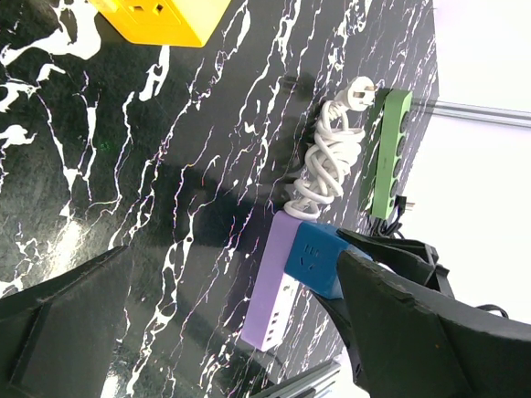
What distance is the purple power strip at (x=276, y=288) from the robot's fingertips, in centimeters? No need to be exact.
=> Something like 24 centimeters.
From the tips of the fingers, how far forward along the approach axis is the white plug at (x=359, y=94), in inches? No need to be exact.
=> About 10 inches, forward only.
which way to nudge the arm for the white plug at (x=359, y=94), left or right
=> Should be right.
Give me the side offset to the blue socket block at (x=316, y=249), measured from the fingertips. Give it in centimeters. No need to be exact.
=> Looks like 8 centimeters right.
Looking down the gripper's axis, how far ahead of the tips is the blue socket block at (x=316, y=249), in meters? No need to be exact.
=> 0.12 meters.
